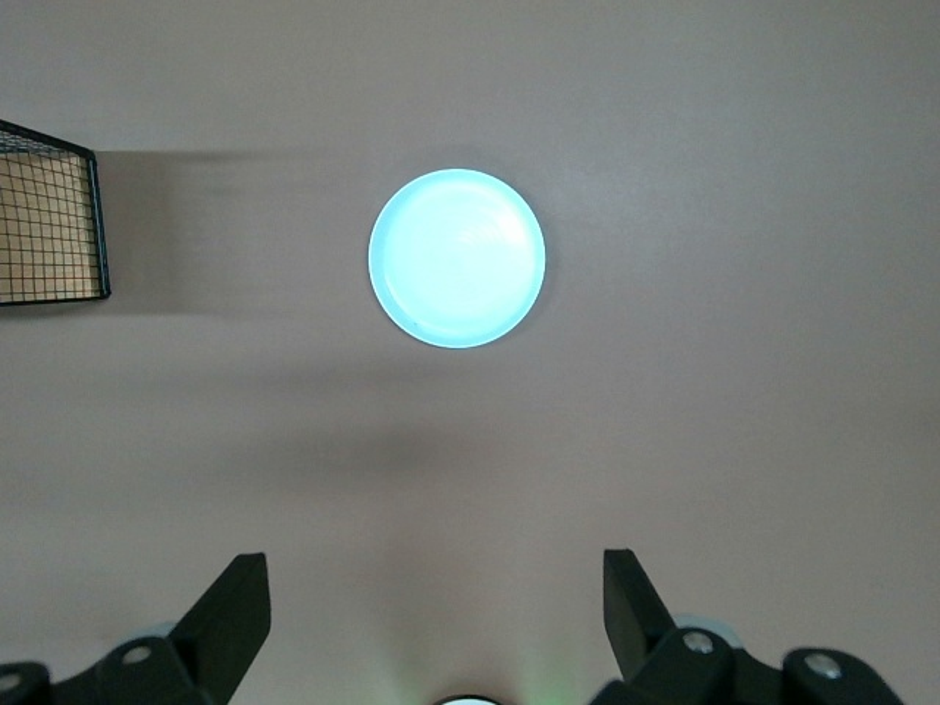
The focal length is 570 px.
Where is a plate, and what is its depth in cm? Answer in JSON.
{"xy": [456, 246], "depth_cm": 61.1}
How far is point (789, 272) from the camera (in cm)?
60.4
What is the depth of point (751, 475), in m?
0.641
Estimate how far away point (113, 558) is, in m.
0.680
